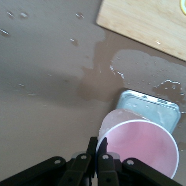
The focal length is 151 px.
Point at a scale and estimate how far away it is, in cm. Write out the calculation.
Position in the image: (153, 108)
Opposite edges: (120, 94), (178, 121)
Span in pixels = √((178 - 120)² + (121 - 94)²) = 64 px
Real span ≈ 14.9 cm
Depth = focal length · real span / span in pixels = 151 · 14.9 / 64 = 35.2 cm
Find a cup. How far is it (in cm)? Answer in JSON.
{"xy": [139, 146], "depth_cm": 20.9}
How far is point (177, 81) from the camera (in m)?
0.356
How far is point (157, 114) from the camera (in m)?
0.336
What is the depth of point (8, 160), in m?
0.394
